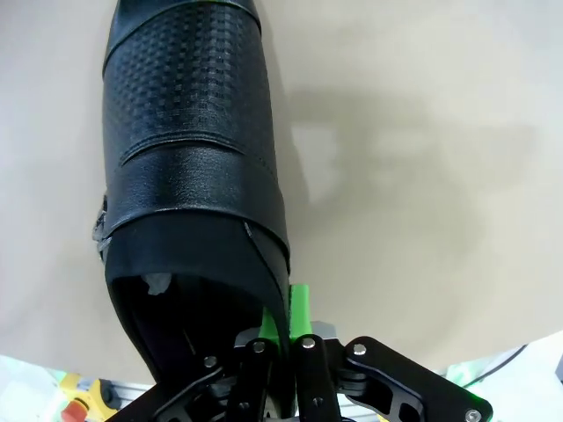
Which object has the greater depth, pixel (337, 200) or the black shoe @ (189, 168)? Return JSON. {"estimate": "pixel (337, 200)"}
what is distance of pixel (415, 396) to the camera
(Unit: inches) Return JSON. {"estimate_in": 2.9}
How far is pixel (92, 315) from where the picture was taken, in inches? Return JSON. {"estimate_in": 8.4}
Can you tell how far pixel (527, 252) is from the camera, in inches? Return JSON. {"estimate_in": 7.2}
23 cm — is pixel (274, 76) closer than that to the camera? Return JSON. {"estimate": true}
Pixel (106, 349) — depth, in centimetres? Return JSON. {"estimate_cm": 22.2}
